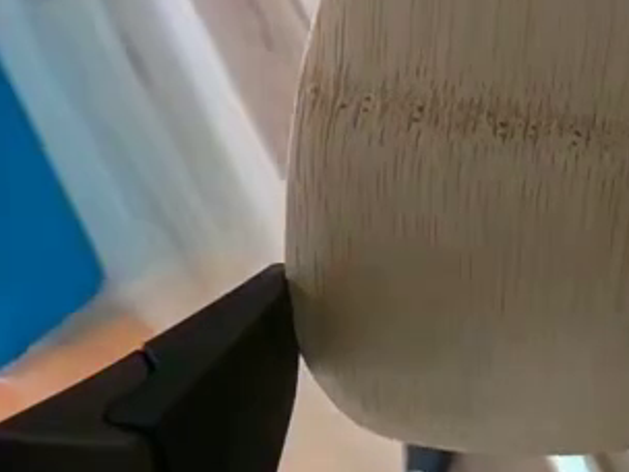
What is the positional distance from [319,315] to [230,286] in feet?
0.694

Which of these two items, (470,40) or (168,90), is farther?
(168,90)

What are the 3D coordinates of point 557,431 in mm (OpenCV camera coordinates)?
(38, 31, 101)

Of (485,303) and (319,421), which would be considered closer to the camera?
(485,303)

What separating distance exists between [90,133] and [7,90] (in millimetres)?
49

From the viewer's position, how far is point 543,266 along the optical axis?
9.1 cm

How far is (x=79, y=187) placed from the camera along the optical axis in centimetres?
33.6

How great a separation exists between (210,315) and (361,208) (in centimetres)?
2.4

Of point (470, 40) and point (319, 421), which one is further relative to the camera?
point (319, 421)

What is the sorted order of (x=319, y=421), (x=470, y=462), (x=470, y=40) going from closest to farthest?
1. (x=470, y=40)
2. (x=470, y=462)
3. (x=319, y=421)

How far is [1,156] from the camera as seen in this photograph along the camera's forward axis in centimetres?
32.2

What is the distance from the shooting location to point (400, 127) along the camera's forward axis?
0.089 meters

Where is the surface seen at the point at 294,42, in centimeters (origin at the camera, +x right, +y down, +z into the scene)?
(-0.7, -7.1, 24.8)

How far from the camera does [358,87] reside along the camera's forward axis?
0.289 feet

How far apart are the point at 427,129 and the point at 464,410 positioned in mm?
44

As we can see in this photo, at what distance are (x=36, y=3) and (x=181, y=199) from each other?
0.106 metres

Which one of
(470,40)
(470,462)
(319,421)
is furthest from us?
(319,421)

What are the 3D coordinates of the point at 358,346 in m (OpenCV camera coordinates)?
(0.007, 0.016, 0.101)

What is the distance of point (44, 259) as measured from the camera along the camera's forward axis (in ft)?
1.069

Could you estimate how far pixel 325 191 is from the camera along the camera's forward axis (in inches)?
3.69

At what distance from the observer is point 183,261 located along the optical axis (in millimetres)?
318

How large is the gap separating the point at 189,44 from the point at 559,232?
216 millimetres

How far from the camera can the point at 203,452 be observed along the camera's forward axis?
76 mm
